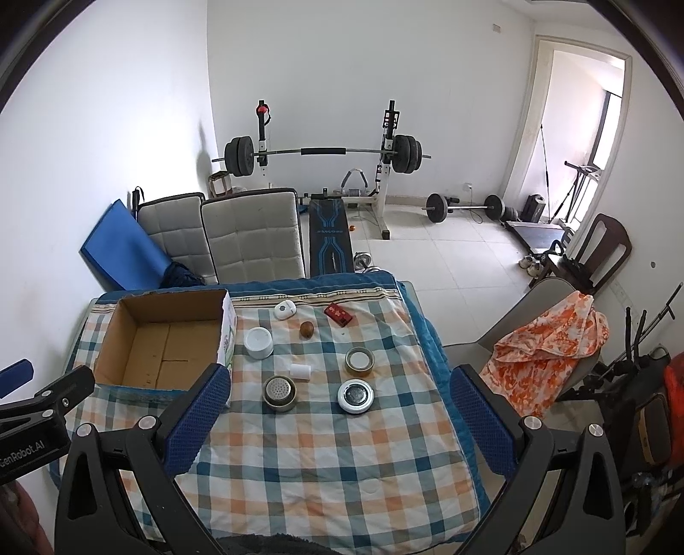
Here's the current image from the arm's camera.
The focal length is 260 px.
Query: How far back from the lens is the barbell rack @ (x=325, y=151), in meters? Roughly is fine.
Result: About 1.74 m.
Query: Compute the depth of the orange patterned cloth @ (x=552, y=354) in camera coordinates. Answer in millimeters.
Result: About 609 mm.
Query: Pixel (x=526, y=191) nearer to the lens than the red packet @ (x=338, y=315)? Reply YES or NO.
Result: NO.
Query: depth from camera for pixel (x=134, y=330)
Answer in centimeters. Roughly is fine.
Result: About 56 cm.
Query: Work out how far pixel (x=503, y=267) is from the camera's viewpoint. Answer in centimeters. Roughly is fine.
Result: About 195 cm.
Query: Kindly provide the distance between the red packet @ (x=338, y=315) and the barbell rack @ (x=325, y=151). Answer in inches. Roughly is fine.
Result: About 61 in.
